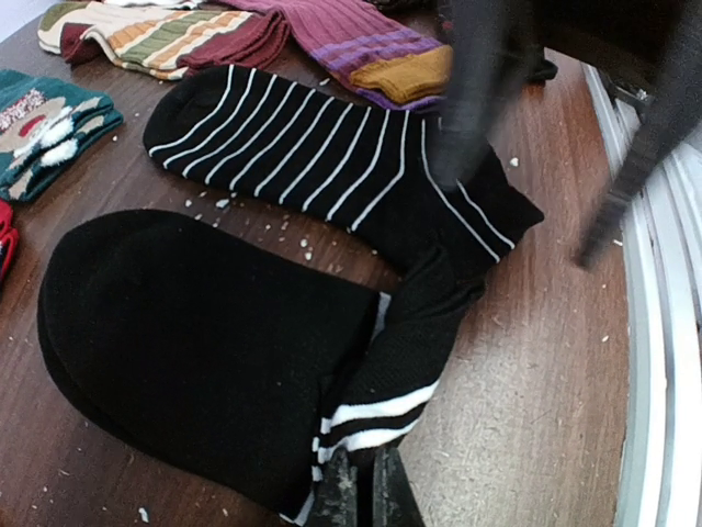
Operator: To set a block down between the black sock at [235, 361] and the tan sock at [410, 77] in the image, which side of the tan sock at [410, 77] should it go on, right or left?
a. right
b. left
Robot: b.
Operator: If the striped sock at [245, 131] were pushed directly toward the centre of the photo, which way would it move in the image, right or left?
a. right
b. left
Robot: a.
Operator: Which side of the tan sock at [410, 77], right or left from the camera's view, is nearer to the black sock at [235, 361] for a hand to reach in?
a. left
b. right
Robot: a.
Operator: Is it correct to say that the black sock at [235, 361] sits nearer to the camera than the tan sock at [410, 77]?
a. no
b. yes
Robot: b.
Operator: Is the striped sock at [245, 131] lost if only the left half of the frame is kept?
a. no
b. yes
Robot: a.
